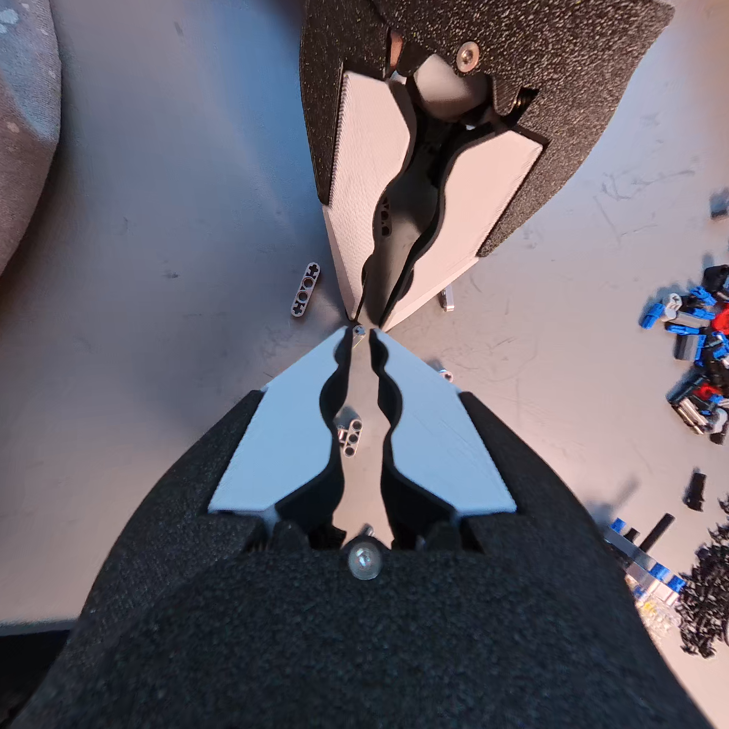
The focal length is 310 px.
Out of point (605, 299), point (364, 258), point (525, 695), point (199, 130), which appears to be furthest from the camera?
point (605, 299)

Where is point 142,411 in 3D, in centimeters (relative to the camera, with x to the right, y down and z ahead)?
(-12.7, 2.7, 17.6)

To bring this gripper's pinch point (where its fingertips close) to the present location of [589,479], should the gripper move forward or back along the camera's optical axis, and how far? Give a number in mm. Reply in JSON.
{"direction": "forward", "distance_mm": 47}

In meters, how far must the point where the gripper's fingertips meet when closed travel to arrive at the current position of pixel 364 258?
0.037

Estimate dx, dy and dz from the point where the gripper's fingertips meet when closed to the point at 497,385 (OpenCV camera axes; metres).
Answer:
(0.082, 0.027, 0.036)

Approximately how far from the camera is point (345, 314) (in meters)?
0.177

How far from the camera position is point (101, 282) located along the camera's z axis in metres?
0.166

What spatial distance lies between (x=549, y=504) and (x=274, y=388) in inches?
3.09

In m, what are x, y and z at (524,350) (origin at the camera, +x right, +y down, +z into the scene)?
(0.098, -0.008, 0.187)

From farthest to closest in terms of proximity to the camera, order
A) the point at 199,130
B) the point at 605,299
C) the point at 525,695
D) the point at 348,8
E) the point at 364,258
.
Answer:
the point at 605,299, the point at 199,130, the point at 364,258, the point at 348,8, the point at 525,695

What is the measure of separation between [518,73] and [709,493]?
0.281m

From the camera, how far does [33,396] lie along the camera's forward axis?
0.559 ft

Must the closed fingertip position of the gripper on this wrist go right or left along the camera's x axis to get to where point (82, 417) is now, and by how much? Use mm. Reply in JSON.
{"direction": "left", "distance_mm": 160}

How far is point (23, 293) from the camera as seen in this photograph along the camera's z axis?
6.45 inches

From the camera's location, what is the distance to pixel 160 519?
0.062 m

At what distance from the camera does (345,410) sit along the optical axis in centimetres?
18.4

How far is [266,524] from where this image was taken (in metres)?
0.062

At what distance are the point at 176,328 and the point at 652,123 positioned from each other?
0.968ft

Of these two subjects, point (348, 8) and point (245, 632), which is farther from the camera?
point (348, 8)

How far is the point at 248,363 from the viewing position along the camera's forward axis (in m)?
0.177

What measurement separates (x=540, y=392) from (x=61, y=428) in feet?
0.927

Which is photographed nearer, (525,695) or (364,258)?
(525,695)

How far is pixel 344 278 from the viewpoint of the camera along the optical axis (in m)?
0.147

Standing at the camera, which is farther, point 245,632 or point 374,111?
point 374,111

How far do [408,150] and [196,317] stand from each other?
5.38 inches

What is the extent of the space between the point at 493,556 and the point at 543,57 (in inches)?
4.79

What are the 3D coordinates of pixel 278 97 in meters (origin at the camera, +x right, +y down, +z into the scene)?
(-0.045, -0.141, 0.161)
